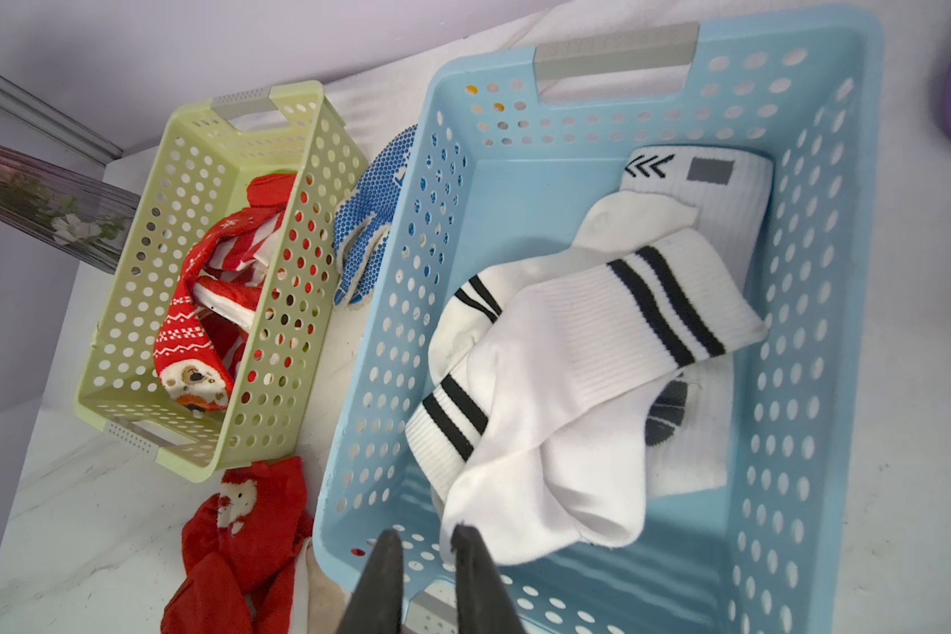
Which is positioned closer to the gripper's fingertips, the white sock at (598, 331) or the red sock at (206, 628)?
white sock
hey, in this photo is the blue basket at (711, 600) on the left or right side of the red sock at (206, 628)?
right
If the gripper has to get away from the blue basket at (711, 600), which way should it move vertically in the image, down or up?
up
